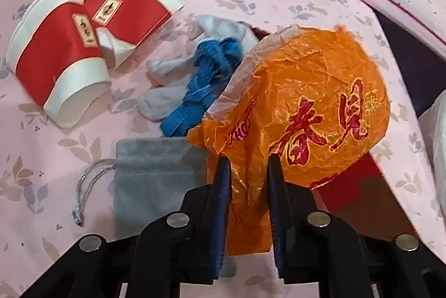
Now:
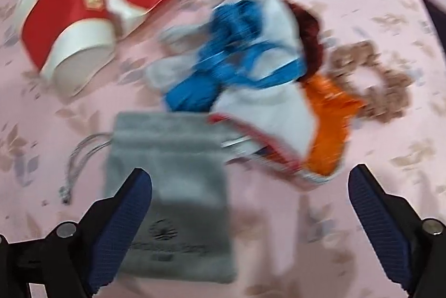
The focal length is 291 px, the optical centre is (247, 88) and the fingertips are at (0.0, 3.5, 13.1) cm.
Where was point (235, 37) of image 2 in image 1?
[219, 71]
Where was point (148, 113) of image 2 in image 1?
[147, 139]
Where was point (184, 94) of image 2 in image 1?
[177, 121]
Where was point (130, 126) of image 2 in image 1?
[132, 152]
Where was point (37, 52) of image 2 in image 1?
[35, 87]
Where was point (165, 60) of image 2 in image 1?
[155, 90]
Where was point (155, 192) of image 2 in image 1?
[159, 207]
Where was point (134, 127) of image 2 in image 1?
[136, 153]
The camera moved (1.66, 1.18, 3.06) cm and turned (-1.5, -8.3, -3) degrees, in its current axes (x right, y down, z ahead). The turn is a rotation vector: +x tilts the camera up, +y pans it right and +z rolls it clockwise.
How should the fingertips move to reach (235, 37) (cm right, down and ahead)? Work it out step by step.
Match in image 1: (219, 71)
Lens distortion: small
With the camera's turn undone = (219, 71) rotated by (1.5, 8.3, 3) degrees = (262, 63)
Shift in x = 262 - 235 = 27 px
Pixels from centre = 262 - 247 = 15 px
Depth = (focal length × move right - pixels from centre × move ahead) / shift = (291 × 1.66 - 15 × 3.06) / 27 = (483.06 - 45.9) / 27 = 437.16 / 27 = 16.2 cm
Right of the camera = (x - centre x) × depth / focal length = (235 - 247) × 16.2 / 291 = -0.7 cm
Down from the camera = (y - centre y) × depth / focal length = (37 - 88) × 16.2 / 291 = -2.8 cm
From the fingertips = (right, down, depth) - fingertips = (-0.7, -2.8, 16.2) - (0.0, 3.5, 13.1) = (-0.7, -6.3, 3.1) cm
Is that point where the fingertips would close? no
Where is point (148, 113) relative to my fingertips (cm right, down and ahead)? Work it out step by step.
Match in image 1: (147, 139)
Lens distortion: small
With the camera's turn undone = (147, 139) rotated by (1.5, 8.3, 3) degrees = (190, 125)
Shift in x = 190 - 148 = 42 px
Pixels from centre = 190 - 247 = -57 px
Depth = (focal length × move right - pixels from centre × move ahead) / shift = (291 × 1.66 - (-57) × 3.06) / 42 = (483.06 - (-174.42)) / 42 = 657.48 / 42 = 15.7 cm
Right of the camera ≈ -5.6 cm
Down from the camera ≈ 1.4 cm
From the fingertips = (right, down, depth) - fingertips = (-5.6, 1.4, 15.7) - (0.0, 3.5, 13.1) = (-5.6, -2.1, 2.6) cm
Is that point where the fingertips would close? no
